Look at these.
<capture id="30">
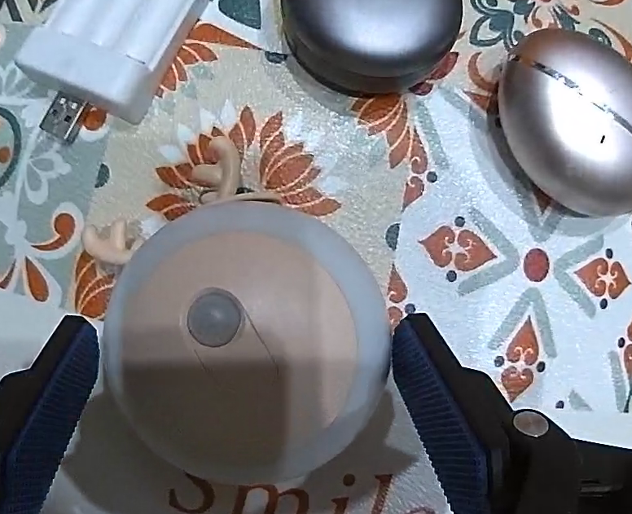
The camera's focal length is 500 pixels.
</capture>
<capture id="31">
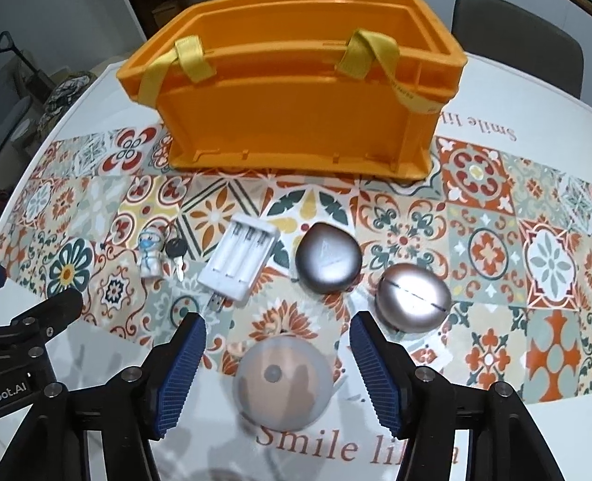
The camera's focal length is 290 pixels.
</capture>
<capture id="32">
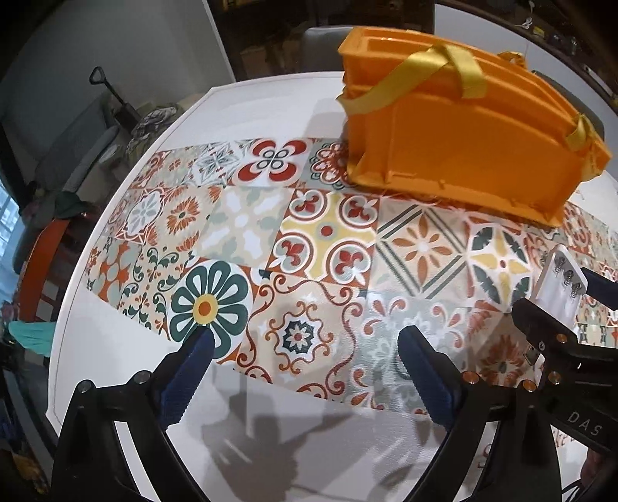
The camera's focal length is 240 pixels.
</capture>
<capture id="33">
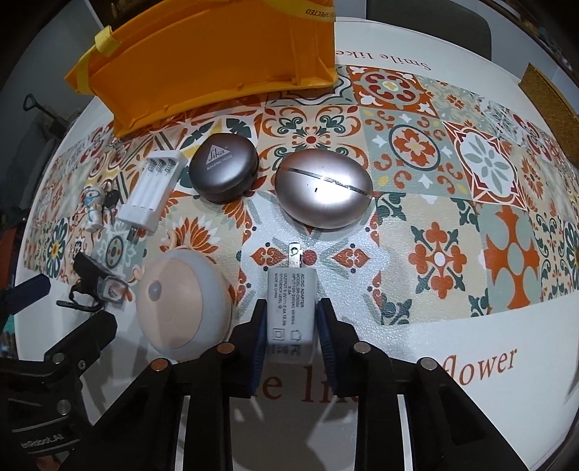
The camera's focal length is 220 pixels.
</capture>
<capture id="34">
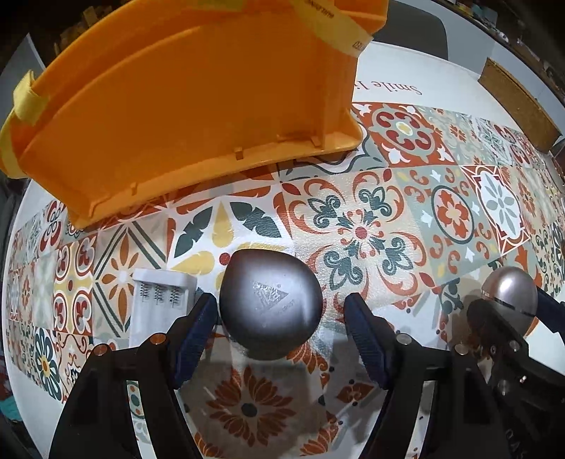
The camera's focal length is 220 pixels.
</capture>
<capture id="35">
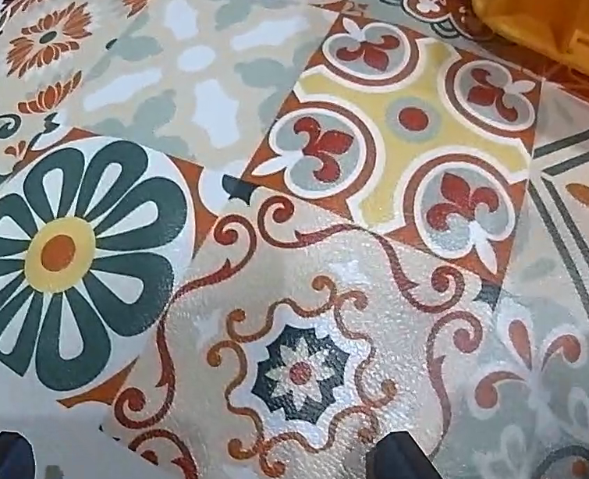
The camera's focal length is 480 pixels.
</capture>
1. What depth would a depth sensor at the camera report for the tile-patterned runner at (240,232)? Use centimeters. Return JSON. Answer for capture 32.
{"estimate_cm": 23.8}
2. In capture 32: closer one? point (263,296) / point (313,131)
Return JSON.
{"estimate": "point (263,296)"}
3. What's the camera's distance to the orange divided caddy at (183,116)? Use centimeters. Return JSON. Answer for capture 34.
{"estimate_cm": 10.8}
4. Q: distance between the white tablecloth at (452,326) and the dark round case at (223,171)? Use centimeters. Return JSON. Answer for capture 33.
{"estimate_cm": 18.9}
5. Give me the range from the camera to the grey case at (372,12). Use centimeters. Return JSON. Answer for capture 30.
{"estimate_cm": 12.3}
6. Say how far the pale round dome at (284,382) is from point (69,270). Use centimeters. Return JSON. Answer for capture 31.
{"estimate_cm": 29.3}
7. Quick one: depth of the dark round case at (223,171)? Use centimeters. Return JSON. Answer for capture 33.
{"estimate_cm": 13.9}
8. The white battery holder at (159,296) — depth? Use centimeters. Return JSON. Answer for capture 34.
{"estimate_cm": 12.5}
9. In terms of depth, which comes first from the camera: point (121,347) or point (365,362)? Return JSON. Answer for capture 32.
{"estimate": "point (365,362)"}
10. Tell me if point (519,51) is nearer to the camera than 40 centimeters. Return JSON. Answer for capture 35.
{"estimate": true}
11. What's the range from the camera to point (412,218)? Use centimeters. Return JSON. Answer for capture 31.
{"estimate_cm": 26.1}
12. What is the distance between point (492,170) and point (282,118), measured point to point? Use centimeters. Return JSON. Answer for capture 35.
{"estimate_cm": 7.7}
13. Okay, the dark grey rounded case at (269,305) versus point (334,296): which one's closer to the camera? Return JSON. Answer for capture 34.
{"estimate": "dark grey rounded case at (269,305)"}
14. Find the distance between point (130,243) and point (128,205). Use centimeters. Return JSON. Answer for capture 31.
{"estimate_cm": 5.6}
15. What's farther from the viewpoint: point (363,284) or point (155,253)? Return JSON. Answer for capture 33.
{"estimate": "point (155,253)"}
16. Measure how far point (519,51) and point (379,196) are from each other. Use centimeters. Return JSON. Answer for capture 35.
{"estimate_cm": 10.8}
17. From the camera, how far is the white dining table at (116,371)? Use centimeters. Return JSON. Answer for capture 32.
{"estimate_cm": 18.8}
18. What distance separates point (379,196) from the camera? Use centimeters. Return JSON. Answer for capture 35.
{"estimate_cm": 15.6}
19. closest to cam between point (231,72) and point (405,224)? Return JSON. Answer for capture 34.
{"estimate": "point (231,72)"}
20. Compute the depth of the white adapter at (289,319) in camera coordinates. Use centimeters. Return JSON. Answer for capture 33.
{"estimate_cm": 9.9}
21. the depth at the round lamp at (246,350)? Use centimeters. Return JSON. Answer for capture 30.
{"estimate_cm": 10.6}
